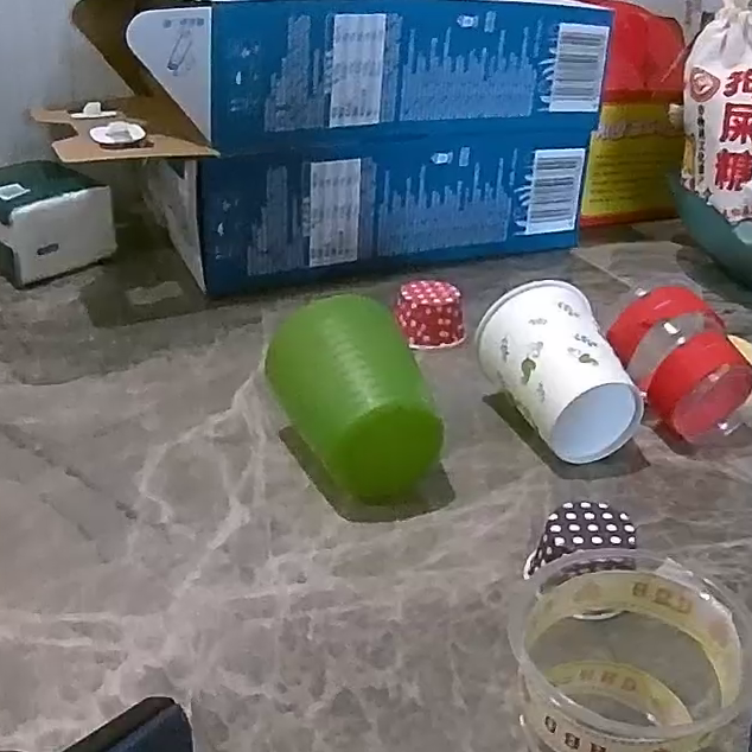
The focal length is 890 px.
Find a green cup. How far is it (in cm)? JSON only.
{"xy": [339, 367], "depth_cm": 39.5}
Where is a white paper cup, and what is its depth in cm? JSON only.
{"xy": [543, 351], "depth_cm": 43.4}
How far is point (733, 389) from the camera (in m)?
0.457
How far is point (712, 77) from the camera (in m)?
0.589
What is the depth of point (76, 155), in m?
0.487
